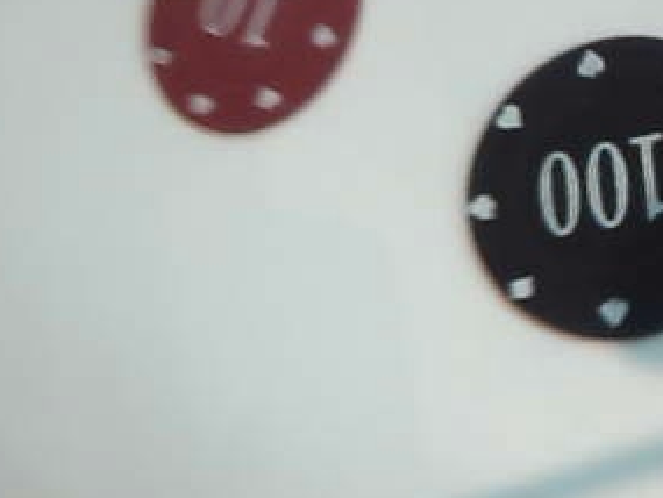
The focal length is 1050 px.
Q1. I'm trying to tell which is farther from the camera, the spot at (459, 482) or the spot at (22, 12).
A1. the spot at (22, 12)

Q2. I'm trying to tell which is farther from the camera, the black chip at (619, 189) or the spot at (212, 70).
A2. the spot at (212, 70)

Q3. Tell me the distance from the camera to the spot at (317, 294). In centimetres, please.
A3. 15.2 cm

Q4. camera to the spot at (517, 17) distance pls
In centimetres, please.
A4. 14.6 cm

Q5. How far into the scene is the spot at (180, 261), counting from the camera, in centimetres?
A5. 16.4 cm

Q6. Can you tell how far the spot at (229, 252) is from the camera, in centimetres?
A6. 16.0 cm

